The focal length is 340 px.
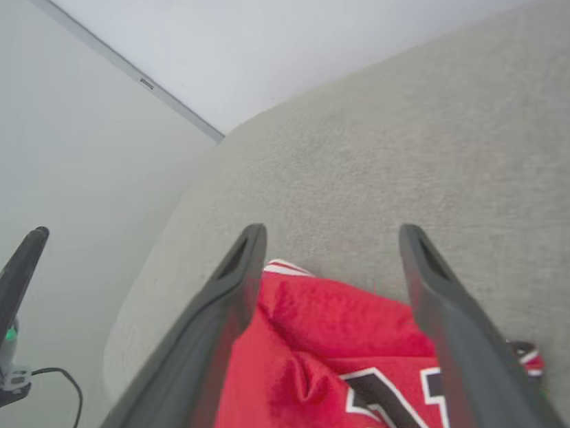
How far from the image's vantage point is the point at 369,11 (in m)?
0.52

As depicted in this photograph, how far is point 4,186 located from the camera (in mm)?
791

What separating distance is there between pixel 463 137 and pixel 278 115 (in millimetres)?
387

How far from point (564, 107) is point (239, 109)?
840mm

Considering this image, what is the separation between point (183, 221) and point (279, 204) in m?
0.26

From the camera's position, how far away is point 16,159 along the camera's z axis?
2.626 ft

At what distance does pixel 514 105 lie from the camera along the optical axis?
0.21 m

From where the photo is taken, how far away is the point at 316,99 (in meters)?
0.49

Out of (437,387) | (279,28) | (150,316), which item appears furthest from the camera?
(279,28)

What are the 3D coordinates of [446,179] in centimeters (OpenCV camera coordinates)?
(11.0, -2.3, 21.9)

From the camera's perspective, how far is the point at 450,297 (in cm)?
7.4

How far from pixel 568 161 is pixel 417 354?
133mm

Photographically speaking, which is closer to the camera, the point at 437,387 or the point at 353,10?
the point at 437,387

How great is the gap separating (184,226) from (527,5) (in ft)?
1.69

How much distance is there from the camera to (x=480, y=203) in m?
0.19

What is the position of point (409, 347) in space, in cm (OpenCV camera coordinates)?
(6.4, 6.9, 16.8)

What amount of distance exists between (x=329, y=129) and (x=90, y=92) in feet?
2.44

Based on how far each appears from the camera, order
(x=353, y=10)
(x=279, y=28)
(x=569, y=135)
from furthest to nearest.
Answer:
(x=279, y=28) → (x=353, y=10) → (x=569, y=135)

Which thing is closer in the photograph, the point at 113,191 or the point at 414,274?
the point at 414,274

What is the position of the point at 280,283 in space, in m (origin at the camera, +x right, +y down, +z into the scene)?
(-0.002, 0.048, 0.238)

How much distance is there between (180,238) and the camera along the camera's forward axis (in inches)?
21.32

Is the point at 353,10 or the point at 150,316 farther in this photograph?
the point at 353,10

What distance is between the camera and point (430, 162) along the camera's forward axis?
0.24m
